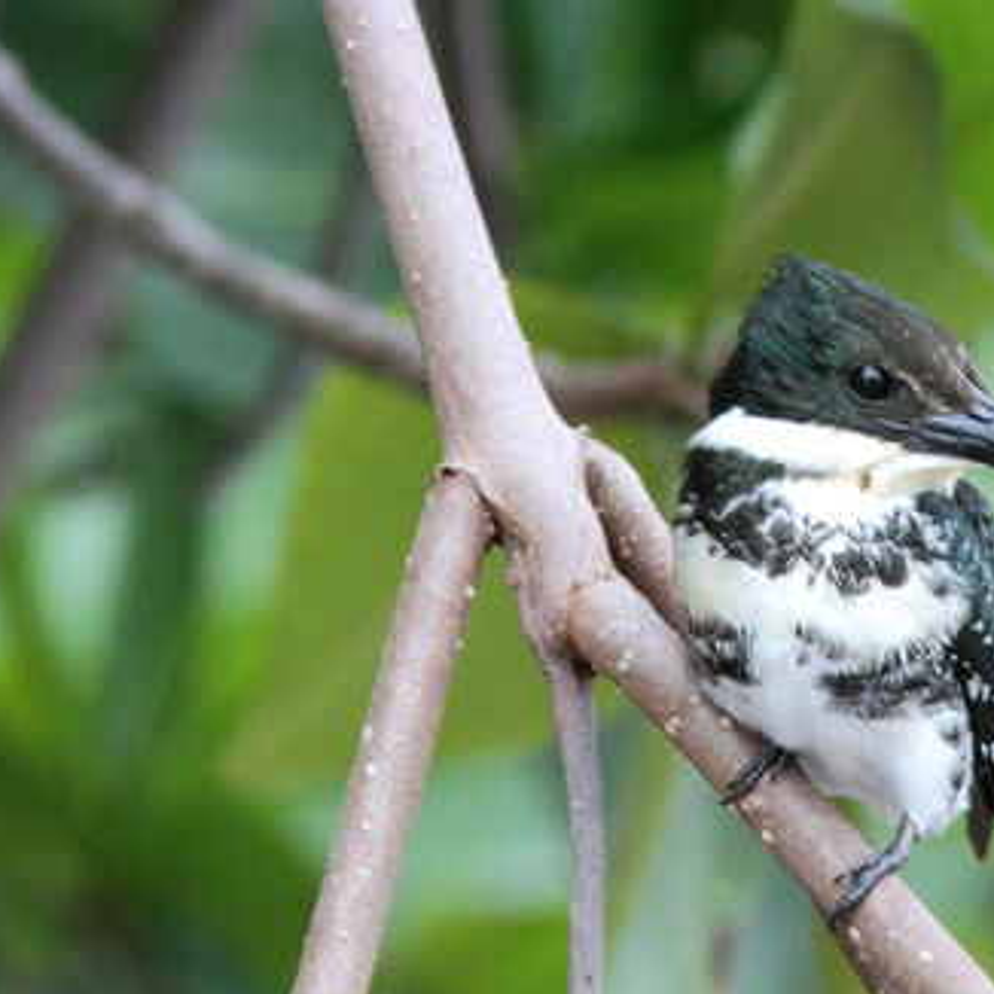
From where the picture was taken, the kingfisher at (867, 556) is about seventy-four centimetres away.
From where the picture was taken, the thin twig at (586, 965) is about sixty-one centimetres away.
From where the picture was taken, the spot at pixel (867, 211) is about eighty-two centimetres away.
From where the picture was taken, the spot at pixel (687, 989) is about eighty-eight centimetres away.
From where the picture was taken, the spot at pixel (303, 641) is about eighty-nine centimetres away.
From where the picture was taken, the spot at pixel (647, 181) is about ninety-seven centimetres away.
